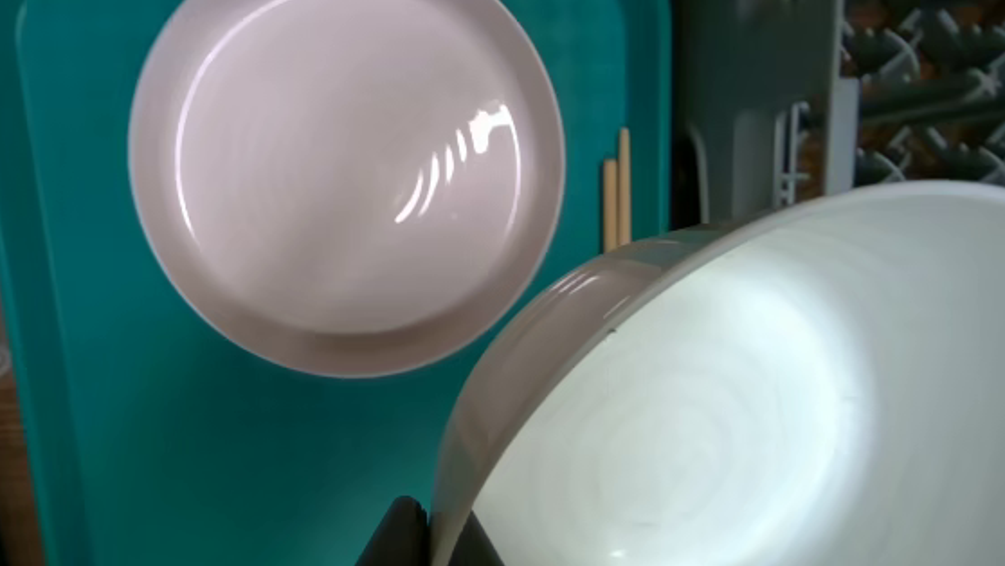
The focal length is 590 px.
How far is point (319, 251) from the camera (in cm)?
27.4
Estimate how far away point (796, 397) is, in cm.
12.1
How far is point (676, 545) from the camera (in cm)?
12.7
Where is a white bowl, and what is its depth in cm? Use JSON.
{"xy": [348, 128], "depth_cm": 26.6}
